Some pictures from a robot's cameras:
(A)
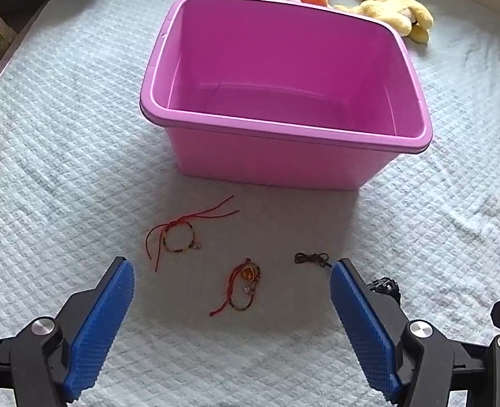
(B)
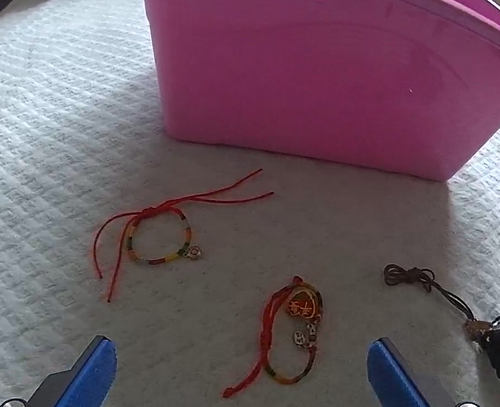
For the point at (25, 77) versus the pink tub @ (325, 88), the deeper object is the point at (25, 77).
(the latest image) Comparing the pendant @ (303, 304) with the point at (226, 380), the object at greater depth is the pendant @ (303, 304).
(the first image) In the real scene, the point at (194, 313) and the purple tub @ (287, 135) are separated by 268 millimetres, point to point.
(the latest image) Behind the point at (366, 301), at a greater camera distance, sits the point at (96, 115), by 80 millimetres.
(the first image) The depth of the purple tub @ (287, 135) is 338 millimetres.
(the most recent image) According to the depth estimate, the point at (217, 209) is 265 millimetres from the camera.
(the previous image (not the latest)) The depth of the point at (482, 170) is 578 millimetres.
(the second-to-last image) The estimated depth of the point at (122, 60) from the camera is 591 millimetres.
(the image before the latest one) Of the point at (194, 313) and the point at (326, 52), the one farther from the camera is the point at (326, 52).
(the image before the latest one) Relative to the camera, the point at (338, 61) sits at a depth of 522 millimetres.
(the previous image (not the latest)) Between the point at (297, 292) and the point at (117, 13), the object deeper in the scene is the point at (117, 13).
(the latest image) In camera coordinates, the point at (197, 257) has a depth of 238 millimetres.
